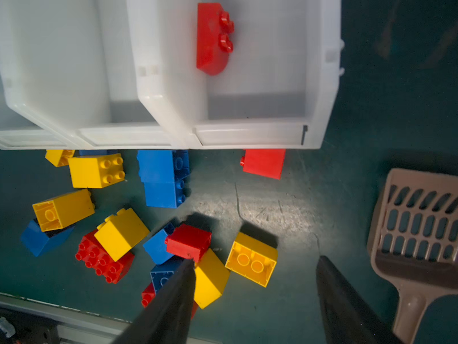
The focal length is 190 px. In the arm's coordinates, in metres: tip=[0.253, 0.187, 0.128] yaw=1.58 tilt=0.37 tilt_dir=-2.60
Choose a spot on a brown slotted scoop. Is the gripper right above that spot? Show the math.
Brown slotted scoop: pixel (438, 218)
Spot straight below the gripper: (270, 191)
Error right in the picture ≈ 0.159 m
Error up in the picture ≈ -0.015 m
Picture right, in the arm's axes = (cos(yaw), sin(yaw)) = (cos(1.58), sin(1.58)) = (-0.009, 1.000)
Picture up, in the arm's axes = (-sin(yaw), cos(yaw)) = (-1.000, -0.009)
Move = error right × picture right + error up × picture up = 0.159 × (-0.009, 1.000) + (-0.015) × (-1.000, -0.009) = (0.014, 0.159) m
New position = tip + move = (0.253, 0.187) + (0.014, 0.159) = (0.267, 0.346) m
Distance to move = √(0.014² + 0.159²) = 0.160 m
Lined up (within 0.02 m)? 0.160 ≥ 0.02, so no
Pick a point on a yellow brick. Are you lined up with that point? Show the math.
Yellow brick: pixel (58, 211)
Spot straight below the gripper: (270, 191)
Error right in the picture ≈ -0.234 m
Error up in the picture ≈ -0.024 m
Picture right, in the arm's axes = (cos(yaw), sin(yaw)) = (cos(1.58), sin(1.58)) = (-0.009, 1.000)
Picture up, in the arm's axes = (-sin(yaw), cos(yaw)) = (-1.000, -0.009)
Move = error right × picture right + error up × picture up = -0.234 × (-0.009, 1.000) + (-0.024) × (-1.000, -0.009) = (0.026, -0.234) m
New position = tip + move = (0.253, 0.187) + (0.026, -0.234) = (0.279, -0.047) m
Distance to move = √(0.026² + (-0.234)²) = 0.235 m
Lined up (within 0.02 m)? 0.235 ≥ 0.02, so no
